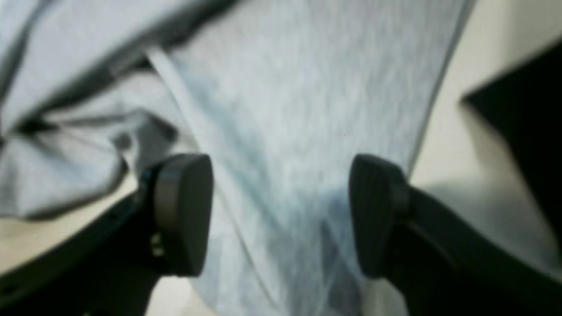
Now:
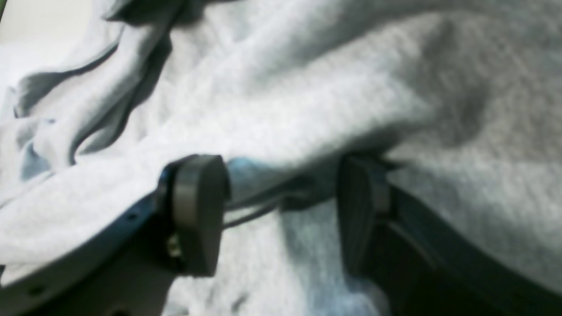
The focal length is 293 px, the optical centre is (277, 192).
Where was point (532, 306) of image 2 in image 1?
on the gripper
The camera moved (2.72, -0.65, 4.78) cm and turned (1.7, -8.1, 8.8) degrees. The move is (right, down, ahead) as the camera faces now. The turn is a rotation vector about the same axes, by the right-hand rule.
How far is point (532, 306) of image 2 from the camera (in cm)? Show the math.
Match in image 1: it moves with the camera, so can't triangulate
Depth by eye: about 4.8 cm
